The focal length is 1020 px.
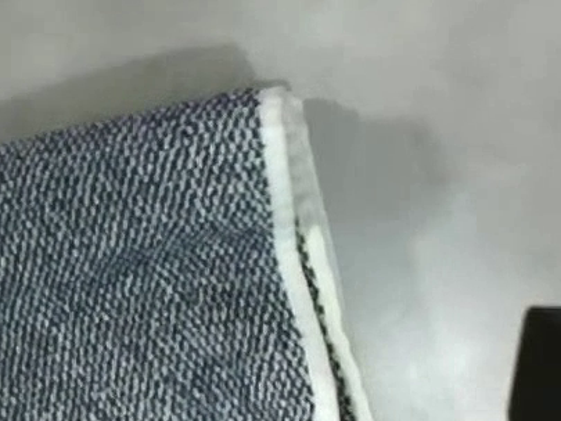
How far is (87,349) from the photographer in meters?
0.342

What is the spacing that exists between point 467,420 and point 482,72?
12.7cm

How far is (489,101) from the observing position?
38.5 centimetres

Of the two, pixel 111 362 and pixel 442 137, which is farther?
pixel 442 137

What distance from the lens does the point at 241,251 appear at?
34.1cm

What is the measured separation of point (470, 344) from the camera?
15.58 inches

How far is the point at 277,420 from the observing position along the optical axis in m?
0.352

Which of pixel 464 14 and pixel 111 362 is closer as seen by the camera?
pixel 111 362

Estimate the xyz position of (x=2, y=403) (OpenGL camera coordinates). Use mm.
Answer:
(-96, -67, -340)

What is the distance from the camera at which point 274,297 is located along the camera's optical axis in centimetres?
34.7

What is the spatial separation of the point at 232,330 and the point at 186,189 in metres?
0.052

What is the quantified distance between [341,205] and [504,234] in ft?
0.193

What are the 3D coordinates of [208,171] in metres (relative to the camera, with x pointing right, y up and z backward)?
(-0.023, 0.013, -0.328)

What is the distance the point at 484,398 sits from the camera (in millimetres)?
399

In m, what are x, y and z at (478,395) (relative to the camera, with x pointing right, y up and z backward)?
(0.070, -0.068, -0.398)

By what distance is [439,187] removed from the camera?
1.270ft

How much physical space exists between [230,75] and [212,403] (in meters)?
0.118

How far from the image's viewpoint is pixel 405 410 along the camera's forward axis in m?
0.396

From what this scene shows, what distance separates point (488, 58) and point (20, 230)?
0.176 m

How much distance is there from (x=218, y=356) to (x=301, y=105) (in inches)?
3.61

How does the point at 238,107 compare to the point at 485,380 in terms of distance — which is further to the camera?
the point at 485,380
